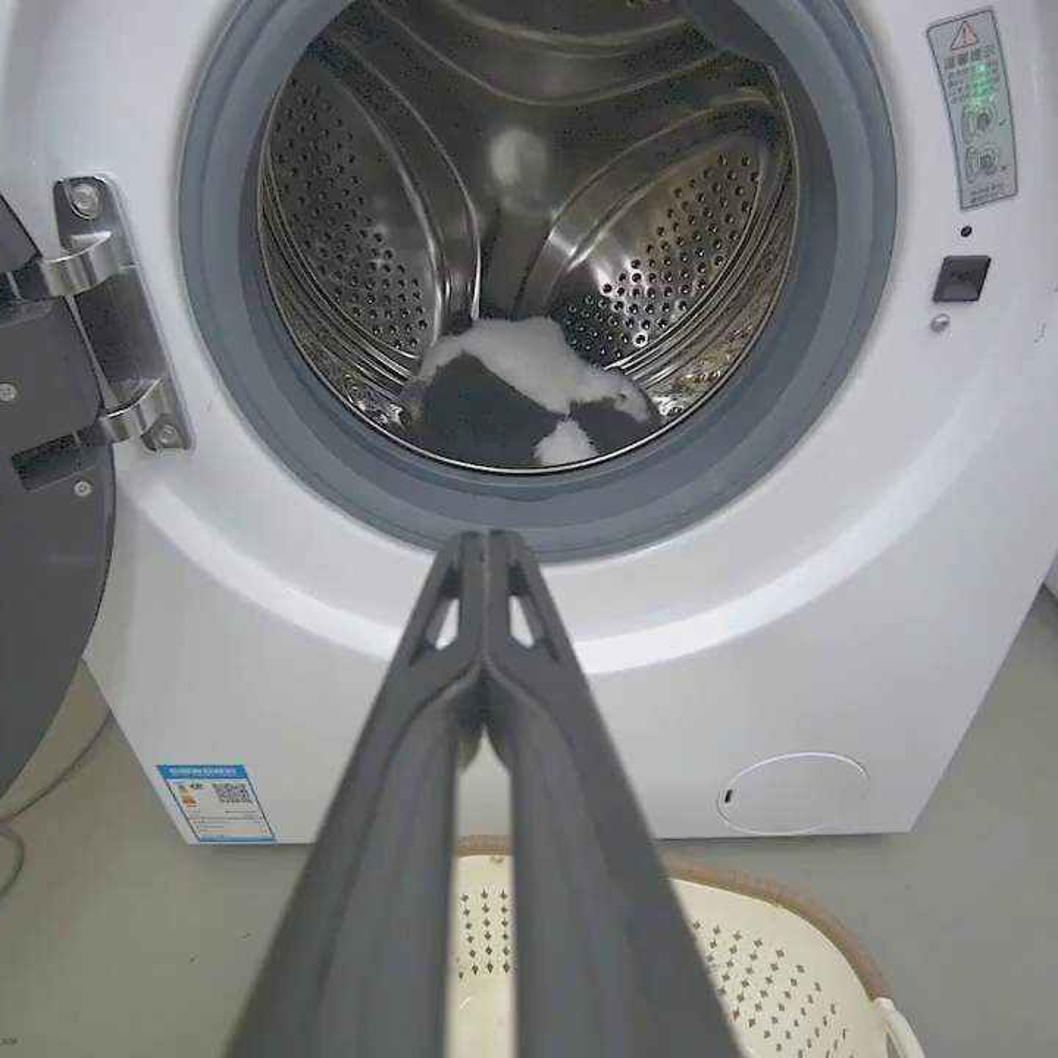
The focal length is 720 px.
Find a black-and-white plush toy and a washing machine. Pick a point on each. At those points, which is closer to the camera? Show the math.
Black-and-white plush toy: pixel (515, 409), depth ≈ 59.2 cm
Washing machine: pixel (25, 262), depth ≈ 30.3 cm
Comparison: 30.3 < 59.2
Closer to the camera: washing machine
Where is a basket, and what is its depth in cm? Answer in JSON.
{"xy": [795, 974], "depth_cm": 43.9}
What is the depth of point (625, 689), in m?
0.482
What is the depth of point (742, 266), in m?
0.704
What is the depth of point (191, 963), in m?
0.568
